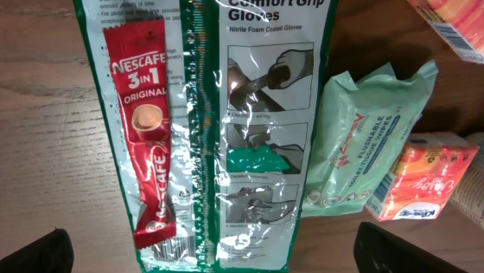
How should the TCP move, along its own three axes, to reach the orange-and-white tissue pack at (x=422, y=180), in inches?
6.3in to the right; 1.5in down; 4.3in forward.
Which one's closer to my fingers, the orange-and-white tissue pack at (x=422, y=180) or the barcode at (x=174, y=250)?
The barcode.
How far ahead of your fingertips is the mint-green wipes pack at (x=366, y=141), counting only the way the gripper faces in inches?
3.8in.
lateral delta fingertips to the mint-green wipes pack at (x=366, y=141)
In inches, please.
4.0in to the right.
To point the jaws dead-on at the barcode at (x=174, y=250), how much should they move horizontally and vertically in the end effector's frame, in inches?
1.1in to the left; 4.1in down.
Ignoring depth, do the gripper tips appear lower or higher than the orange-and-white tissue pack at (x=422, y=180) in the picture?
Lower.
